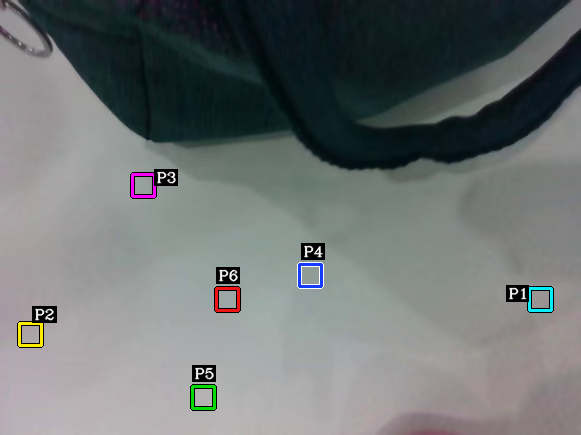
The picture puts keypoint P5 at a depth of 246mm.
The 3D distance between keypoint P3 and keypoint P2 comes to 87mm.
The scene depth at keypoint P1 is 242mm.
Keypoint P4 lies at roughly 253mm from the camera.
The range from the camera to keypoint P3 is 272mm.
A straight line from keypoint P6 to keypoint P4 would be 40mm long.
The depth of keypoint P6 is 255mm.
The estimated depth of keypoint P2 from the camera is 260mm.
